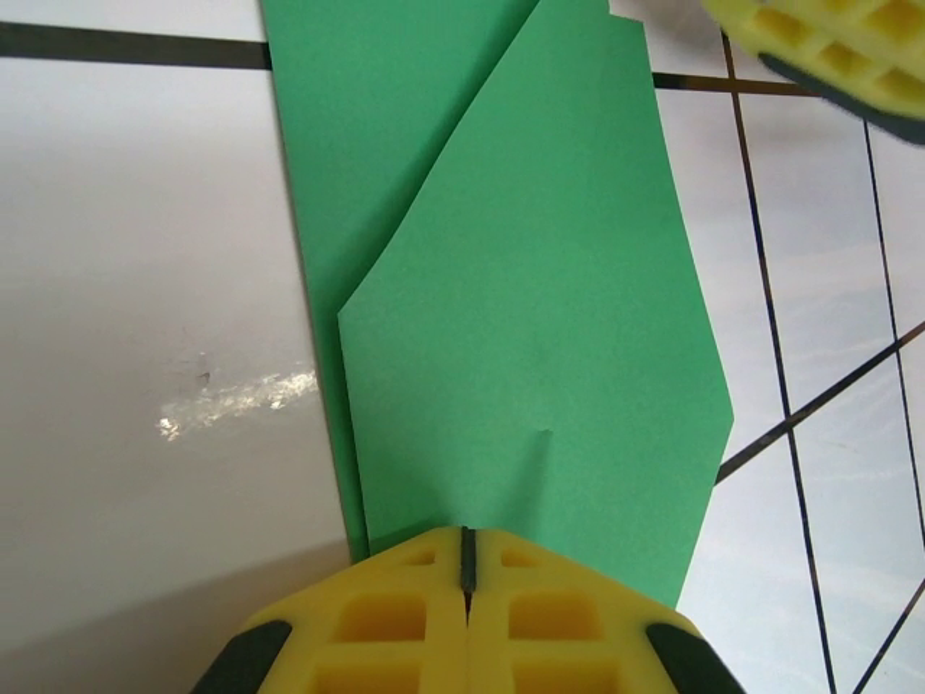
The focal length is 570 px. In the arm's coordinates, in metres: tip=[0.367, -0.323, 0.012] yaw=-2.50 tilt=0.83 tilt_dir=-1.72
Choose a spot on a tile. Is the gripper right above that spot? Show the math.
Tile: at (807, 148)
Spot straight below the gripper: (452, 552)
Error right in the image ~ 0.142 m
Error up in the image ~ 0.108 m
Image right, in the arm's axes = (cos(yaw), sin(yaw)) = (cos(-2.50), sin(-2.50)) = (-0.801, -0.598)
Image up, in the arm's axes = (-sin(yaw), cos(yaw)) = (0.598, -0.801)
Move = error right * image right + error up * image up = 0.142 * (-0.801, -0.598) + 0.108 * (0.598, -0.801) = (-0.049, -0.171) m
Target = tip + move = (0.367, -0.323) + (-0.049, -0.171) = (0.318, -0.494) m
Length of the move = sqrt((-0.049)**2 + (-0.171)**2) = 0.178 m
Lined up (within 0.02 m)? 0.178 >= 0.02, so no
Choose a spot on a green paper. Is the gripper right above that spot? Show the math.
Green paper: at (538, 386)
Spot straight below the gripper: (452, 552)
Error right in the image ~ 0.017 m
Error up in the image ~ 0.028 m
Image right, in the arm's axes = (cos(yaw), sin(yaw)) = (cos(-2.50), sin(-2.50)) = (-0.801, -0.598)
Image up, in the arm's axes = (-sin(yaw), cos(yaw)) = (0.598, -0.801)
Move = error right * image right + error up * image up = 0.017 * (-0.801, -0.598) + 0.028 * (0.598, -0.801) = (0.003, -0.033) m
Target = tip + move = (0.367, -0.323) + (0.003, -0.033) = (0.370, -0.356) m
Length of the move = sqrt(0.003**2 + (-0.033)**2) = 0.033 m
Lined up (within 0.02 m)? 0.033 >= 0.02, so no
